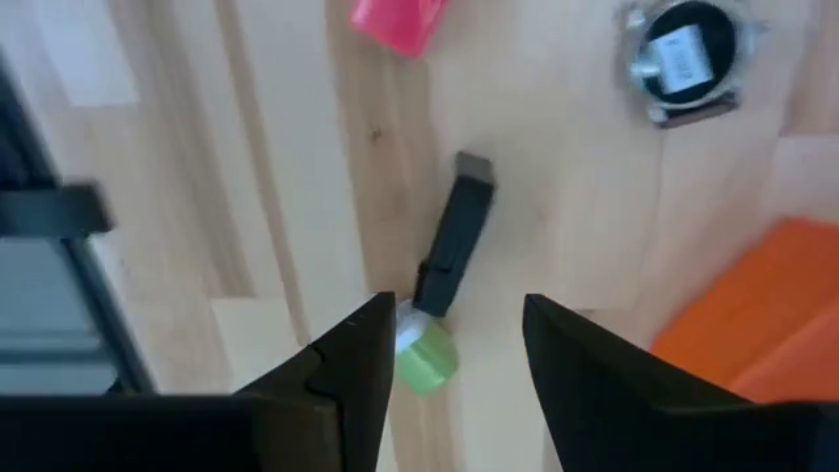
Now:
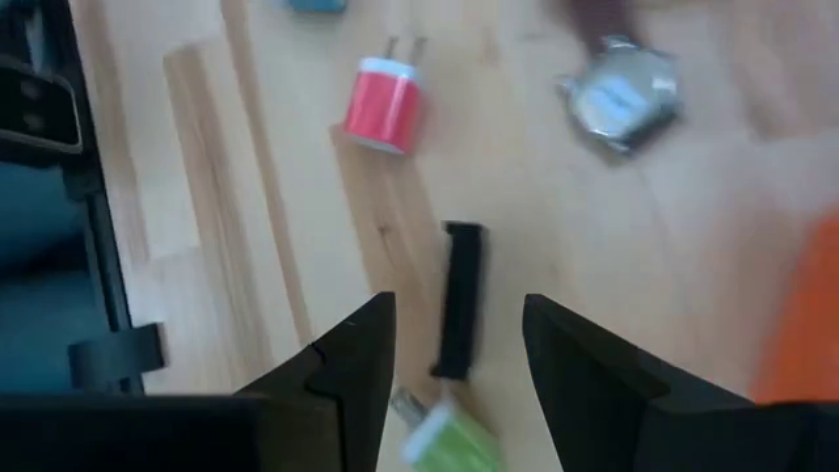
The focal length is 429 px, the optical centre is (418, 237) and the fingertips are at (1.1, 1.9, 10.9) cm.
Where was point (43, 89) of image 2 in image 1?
out of view
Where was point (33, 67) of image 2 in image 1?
out of view
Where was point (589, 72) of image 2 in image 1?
[663, 7]
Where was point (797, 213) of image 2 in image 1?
[772, 206]
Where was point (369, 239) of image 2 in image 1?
[357, 141]
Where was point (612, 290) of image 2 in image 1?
[588, 242]
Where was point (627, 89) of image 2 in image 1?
[698, 53]
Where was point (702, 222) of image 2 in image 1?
[690, 199]
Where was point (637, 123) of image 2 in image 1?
[689, 102]
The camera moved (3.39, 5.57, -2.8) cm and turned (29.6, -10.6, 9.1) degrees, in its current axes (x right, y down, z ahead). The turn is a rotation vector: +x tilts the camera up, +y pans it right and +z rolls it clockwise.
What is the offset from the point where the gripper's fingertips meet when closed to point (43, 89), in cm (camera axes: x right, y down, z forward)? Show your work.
In image 1: out of view, so can't triangulate
Estimated depth: about 22.6 cm
Right of the camera: about -20.0 cm
Down from the camera: about -7.9 cm
From the fingertips = (right, down, depth) - fingertips = (-20.0, -7.9, 22.6) - (1.1, 1.9, 10.9) = (-21.1, -9.8, 11.7) cm
Between the fingers? no
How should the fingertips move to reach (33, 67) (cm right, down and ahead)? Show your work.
In image 1: out of view, so can't triangulate
Estimated depth: about 22.6 cm
Right of the camera: about -20.5 cm
Down from the camera: about -9.0 cm
From the fingertips = (right, down, depth) - fingertips = (-20.5, -9.0, 22.6) - (1.1, 1.9, 10.9) = (-21.6, -10.9, 11.7) cm
Between the fingers? no
